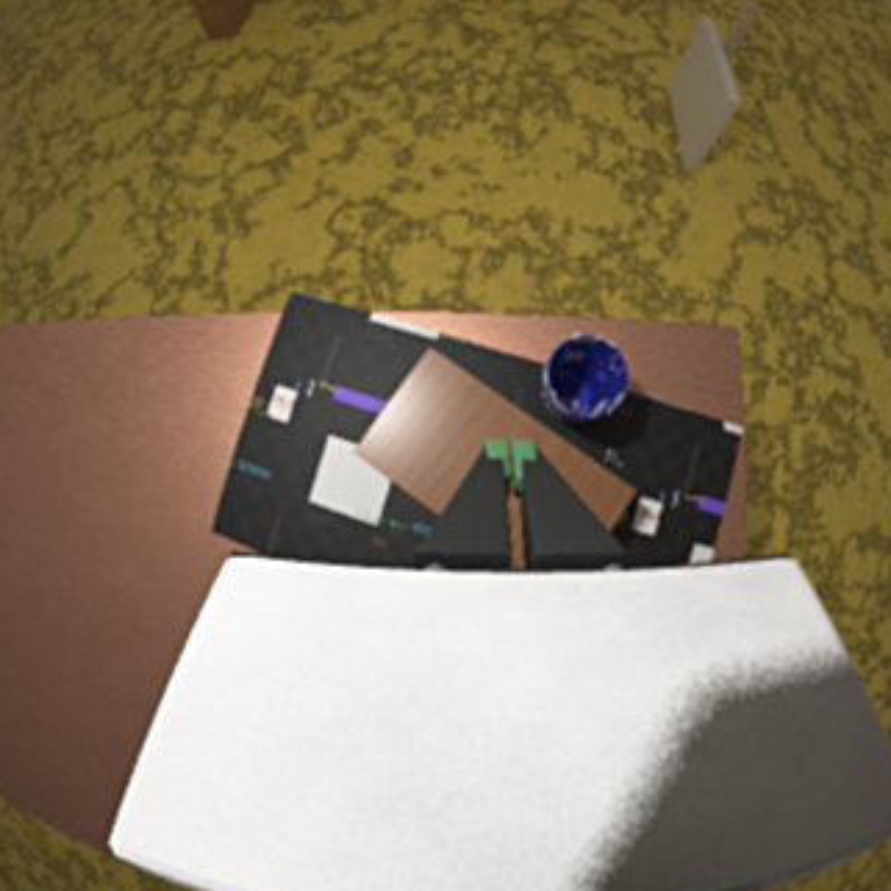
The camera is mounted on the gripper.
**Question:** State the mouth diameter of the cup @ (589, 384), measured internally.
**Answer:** 7.7 centimetres

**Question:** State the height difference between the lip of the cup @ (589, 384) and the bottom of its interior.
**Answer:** 11.4 centimetres

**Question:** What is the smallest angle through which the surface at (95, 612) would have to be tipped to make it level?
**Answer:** 0°

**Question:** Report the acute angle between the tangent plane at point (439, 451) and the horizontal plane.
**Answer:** 0°

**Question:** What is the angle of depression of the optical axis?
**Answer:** 85°

